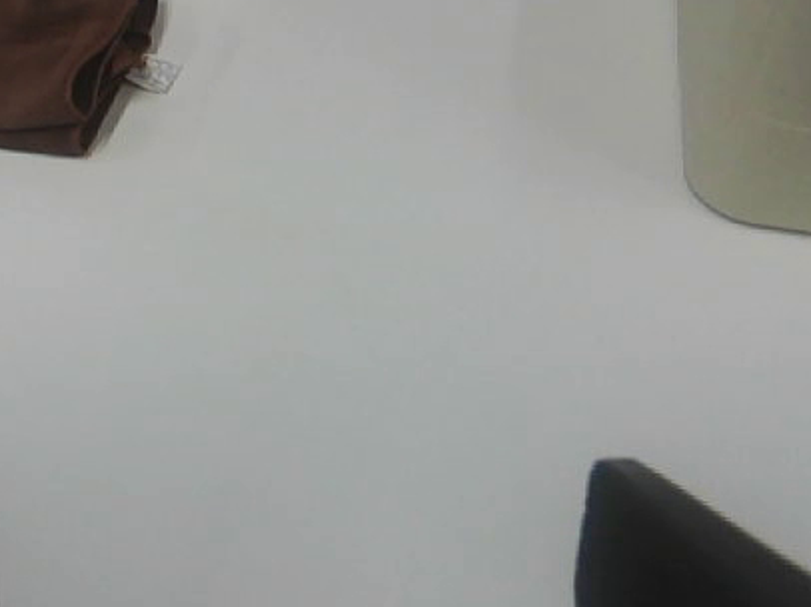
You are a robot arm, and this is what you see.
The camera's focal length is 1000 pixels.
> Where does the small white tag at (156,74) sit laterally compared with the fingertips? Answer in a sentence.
Lining my fingers up with the small white tag at (156,74) takes a sideways move of 5.2 cm left.
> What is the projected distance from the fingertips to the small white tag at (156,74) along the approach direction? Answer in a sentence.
The approach depth from the fingertips to the small white tag at (156,74) is about 42.9 cm.
